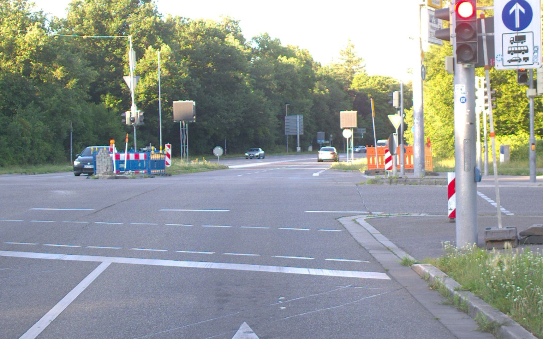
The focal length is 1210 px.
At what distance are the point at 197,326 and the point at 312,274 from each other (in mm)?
3674

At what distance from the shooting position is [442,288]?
11.9 meters

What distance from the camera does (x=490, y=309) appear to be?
10.2 metres

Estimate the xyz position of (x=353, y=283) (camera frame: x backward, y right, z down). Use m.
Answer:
(-12.68, 0.86, 1.18)

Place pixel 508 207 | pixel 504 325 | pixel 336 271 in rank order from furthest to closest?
pixel 508 207
pixel 336 271
pixel 504 325

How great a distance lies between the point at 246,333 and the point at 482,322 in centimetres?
203

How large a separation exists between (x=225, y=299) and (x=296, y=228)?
311 inches

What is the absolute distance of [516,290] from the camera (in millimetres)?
10219

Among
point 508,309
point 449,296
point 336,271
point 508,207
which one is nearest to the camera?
point 508,309

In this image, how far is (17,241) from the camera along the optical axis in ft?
57.1

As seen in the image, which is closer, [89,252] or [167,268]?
[167,268]

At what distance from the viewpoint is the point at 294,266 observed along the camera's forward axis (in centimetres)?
1400

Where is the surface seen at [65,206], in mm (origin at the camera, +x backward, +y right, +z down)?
(-25474, -4352, 789)

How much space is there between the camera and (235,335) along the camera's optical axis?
365 inches

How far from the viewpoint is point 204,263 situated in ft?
47.2

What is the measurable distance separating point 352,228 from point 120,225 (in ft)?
12.8

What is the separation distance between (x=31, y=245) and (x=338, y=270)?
4.99m

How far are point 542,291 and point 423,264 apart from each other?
13.1ft

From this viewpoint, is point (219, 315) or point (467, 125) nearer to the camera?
point (219, 315)

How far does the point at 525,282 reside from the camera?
33.1ft

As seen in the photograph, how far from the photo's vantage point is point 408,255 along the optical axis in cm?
1533

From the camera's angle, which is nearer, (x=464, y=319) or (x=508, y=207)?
(x=464, y=319)

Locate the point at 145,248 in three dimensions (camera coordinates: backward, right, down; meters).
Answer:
(-16.25, -1.69, 1.05)
